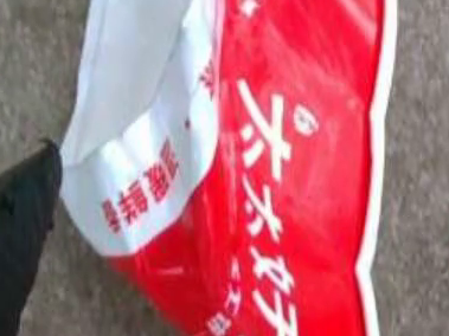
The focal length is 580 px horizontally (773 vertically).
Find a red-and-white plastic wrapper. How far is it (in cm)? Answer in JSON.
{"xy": [225, 142], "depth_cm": 14.7}
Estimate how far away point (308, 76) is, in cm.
19.4
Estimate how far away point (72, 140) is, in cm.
18.3
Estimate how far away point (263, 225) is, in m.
0.17
